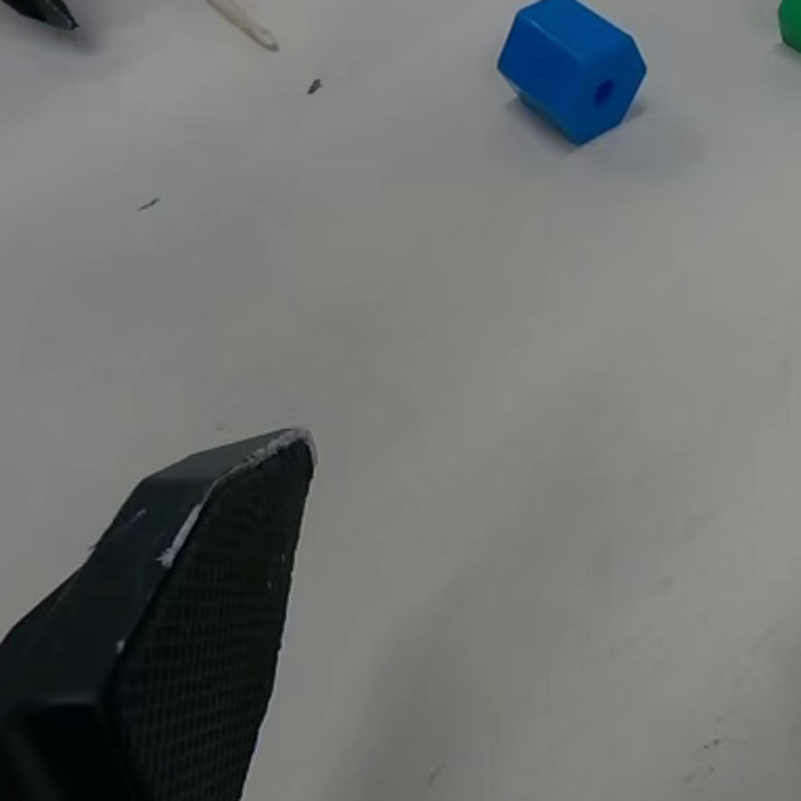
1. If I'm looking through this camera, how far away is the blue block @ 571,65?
213 mm
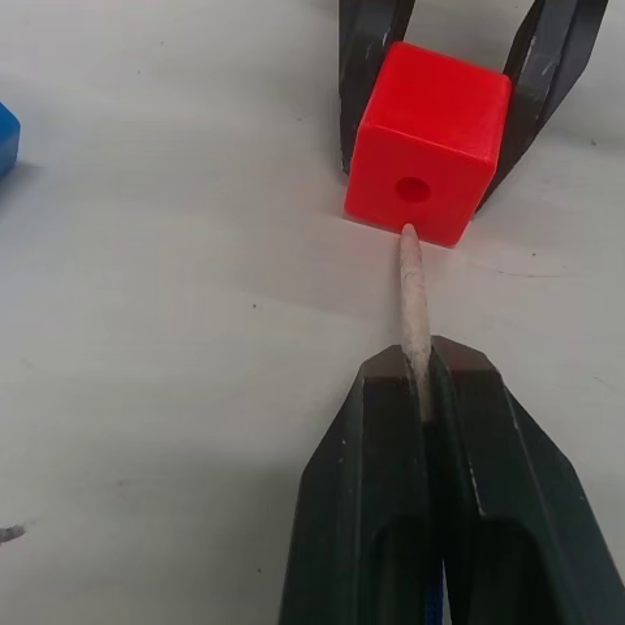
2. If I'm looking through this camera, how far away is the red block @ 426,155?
104 mm
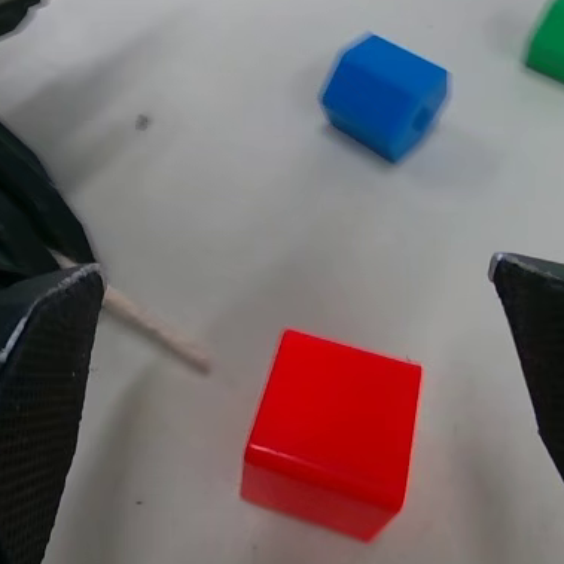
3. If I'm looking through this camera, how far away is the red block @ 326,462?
101 mm
